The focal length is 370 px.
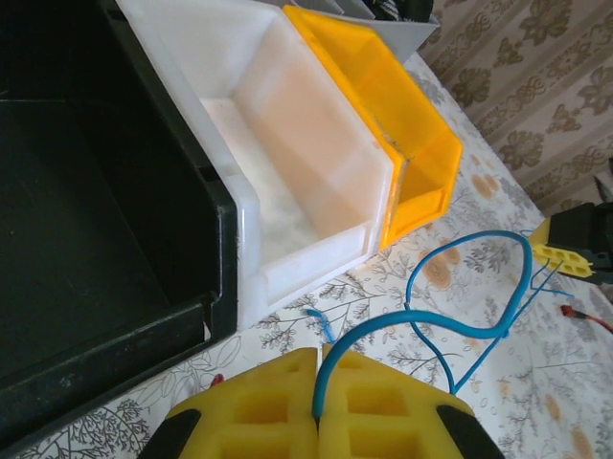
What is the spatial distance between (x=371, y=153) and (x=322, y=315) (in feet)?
0.36

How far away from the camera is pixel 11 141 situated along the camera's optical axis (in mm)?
187

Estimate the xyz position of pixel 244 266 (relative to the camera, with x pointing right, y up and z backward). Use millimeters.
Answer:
(-28, -16, -161)

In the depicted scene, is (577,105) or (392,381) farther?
(577,105)

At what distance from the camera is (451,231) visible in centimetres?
39.3

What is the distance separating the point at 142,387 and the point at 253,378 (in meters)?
0.12

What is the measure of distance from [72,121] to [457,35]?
0.65 m

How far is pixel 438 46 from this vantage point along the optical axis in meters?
0.67

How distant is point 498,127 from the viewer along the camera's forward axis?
2.073ft

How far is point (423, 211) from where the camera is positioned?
1.024 feet

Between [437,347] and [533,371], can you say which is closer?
[437,347]

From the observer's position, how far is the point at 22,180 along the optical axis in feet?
0.59

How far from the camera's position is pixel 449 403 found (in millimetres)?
64

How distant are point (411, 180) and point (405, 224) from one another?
0.08 metres

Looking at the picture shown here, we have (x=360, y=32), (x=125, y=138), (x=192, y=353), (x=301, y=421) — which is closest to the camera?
(x=301, y=421)

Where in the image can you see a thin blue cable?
(462, 326)

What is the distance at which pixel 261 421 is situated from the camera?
7.1 centimetres

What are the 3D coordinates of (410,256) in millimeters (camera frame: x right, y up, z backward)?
(89, -24, -330)
